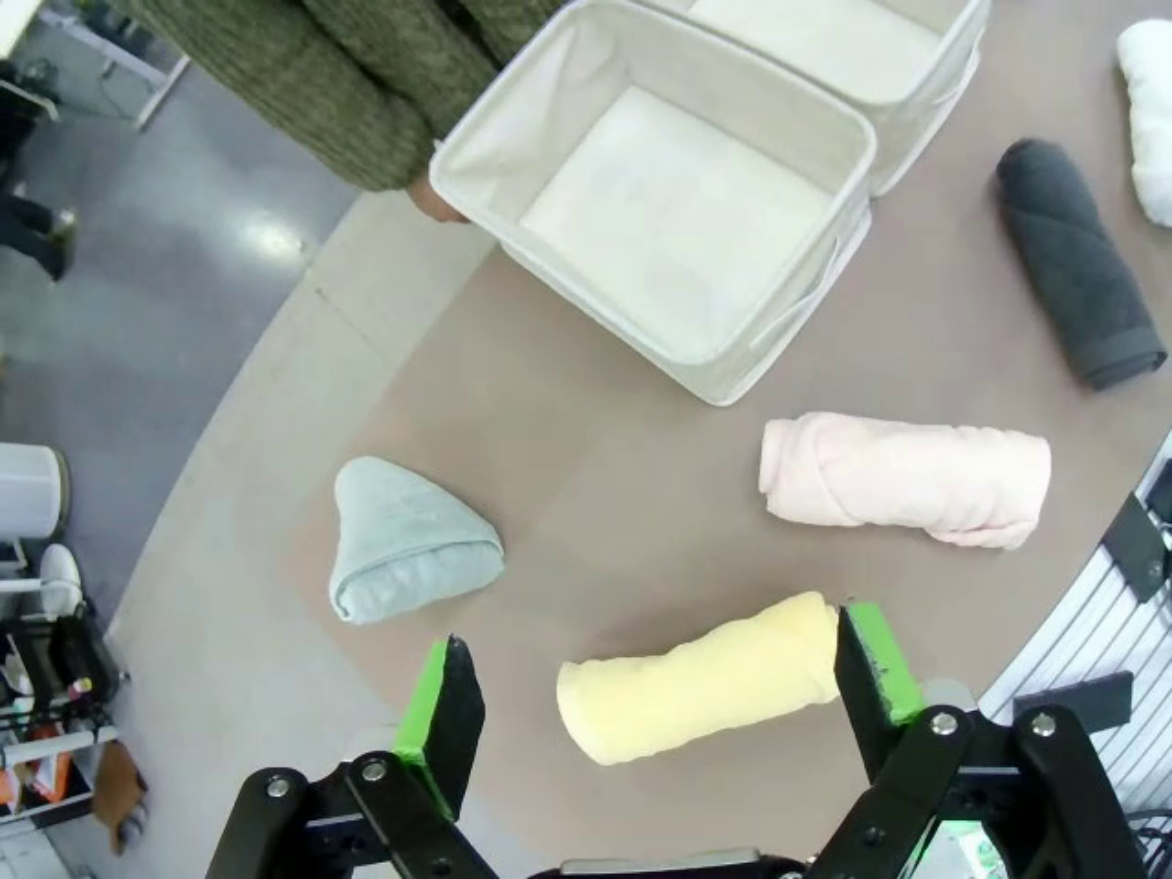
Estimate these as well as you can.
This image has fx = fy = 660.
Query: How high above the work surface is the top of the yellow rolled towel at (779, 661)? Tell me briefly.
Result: Its top is 7.7 cm up.
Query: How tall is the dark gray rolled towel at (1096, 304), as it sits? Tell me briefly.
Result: Its top is 7.7 cm up.
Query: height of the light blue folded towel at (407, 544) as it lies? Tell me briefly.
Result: It's 19.9 cm tall.
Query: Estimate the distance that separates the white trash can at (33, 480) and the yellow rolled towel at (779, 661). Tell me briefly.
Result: It's about 286.2 cm.
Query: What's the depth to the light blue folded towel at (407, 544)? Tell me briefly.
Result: Its depth is about 46.8 cm.
